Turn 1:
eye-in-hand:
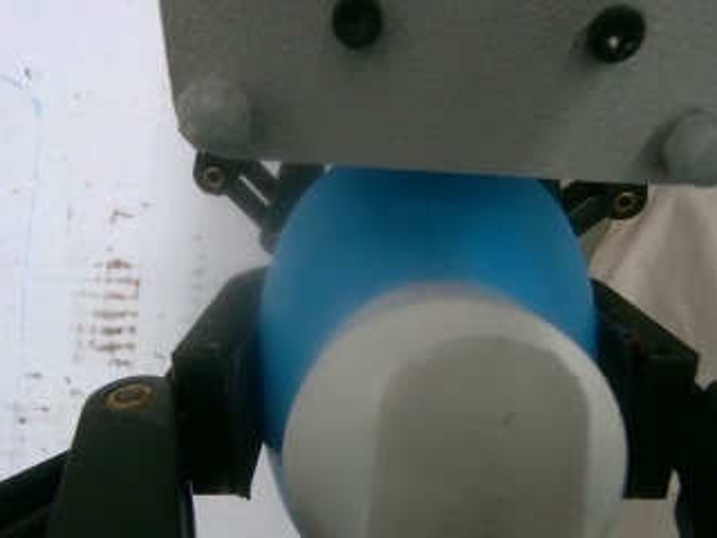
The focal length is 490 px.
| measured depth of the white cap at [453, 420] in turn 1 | 5.9 cm. |
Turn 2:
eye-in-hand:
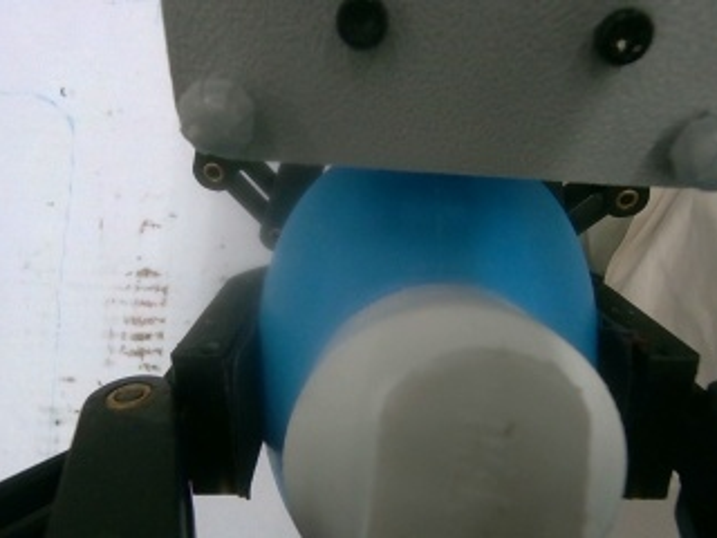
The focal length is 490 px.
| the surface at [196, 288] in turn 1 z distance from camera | 32.6 cm. |
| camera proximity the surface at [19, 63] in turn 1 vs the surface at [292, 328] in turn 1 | The surface at [292, 328] in turn 1. |
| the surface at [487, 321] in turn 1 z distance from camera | 6.0 cm. |
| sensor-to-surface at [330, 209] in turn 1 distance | 8.1 cm. |
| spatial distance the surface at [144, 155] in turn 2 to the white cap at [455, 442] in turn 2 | 33.9 cm. |
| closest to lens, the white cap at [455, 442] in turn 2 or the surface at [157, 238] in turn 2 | The white cap at [455, 442] in turn 2. |
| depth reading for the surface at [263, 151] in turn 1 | 6.2 cm. |
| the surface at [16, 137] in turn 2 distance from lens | 34.3 cm. |
